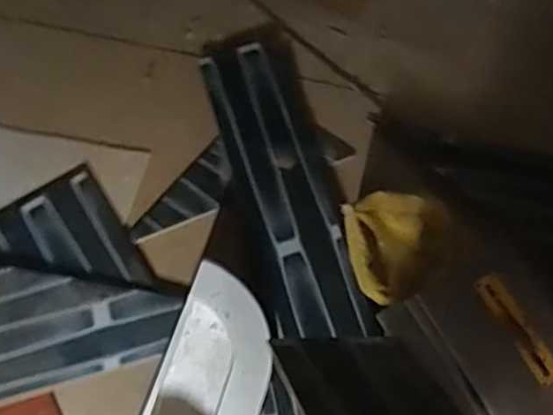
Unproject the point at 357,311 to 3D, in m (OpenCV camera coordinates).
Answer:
(0.179, 0.227, 1.407)

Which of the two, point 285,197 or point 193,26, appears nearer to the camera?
point 285,197

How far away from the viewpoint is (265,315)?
141.4 centimetres

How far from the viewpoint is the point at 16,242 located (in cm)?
167.1

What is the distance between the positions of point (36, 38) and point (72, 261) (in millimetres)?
599

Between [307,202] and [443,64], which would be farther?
[443,64]

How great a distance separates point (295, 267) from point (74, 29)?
0.864 m

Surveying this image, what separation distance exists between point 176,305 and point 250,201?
302 millimetres

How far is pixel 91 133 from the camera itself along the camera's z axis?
70.77 inches

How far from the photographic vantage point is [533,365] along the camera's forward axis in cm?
110.6

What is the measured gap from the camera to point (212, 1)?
6.166 feet

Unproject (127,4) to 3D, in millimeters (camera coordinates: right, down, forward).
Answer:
(-372, -518, 1879)

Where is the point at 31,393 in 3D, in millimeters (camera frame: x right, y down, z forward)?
(-535, 419, 1530)

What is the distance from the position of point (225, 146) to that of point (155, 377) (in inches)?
23.90

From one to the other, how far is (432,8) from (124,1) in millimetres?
823

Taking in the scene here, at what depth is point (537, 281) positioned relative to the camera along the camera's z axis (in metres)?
1.202

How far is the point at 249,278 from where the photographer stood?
152.5cm

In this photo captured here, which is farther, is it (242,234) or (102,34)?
(102,34)

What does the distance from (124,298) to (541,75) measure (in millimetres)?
1239

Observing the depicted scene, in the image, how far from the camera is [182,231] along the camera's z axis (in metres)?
1.641

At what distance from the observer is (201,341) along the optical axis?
1469 millimetres
